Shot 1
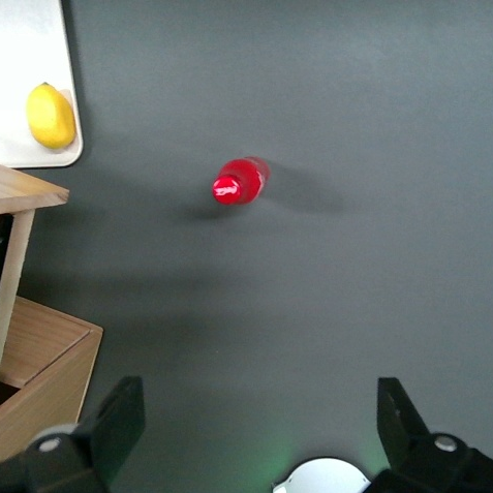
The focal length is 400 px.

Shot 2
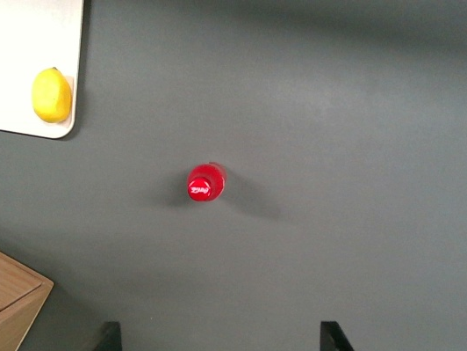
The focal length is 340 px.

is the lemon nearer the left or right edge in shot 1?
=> Left
